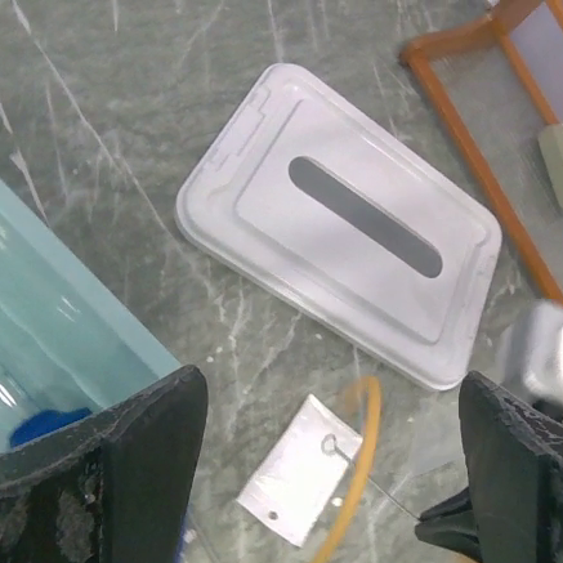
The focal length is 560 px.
Would the white lid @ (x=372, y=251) be cut away before the middle if you cropped the photo bit by bit from its right side?
Answer:
yes
If the image were mirrored left to right before planning, on which side, right or left, would the white lid appear?
Answer:
left
With only a small cloth at hand, which would be easier to cover completely, the white lid or the small white packet @ (x=289, y=490)?
Answer:
the small white packet
To photograph it on a seamless paper sweep, which of the small white packet @ (x=289, y=490) or the white lid would need the shorter sheet?
Answer:
the small white packet
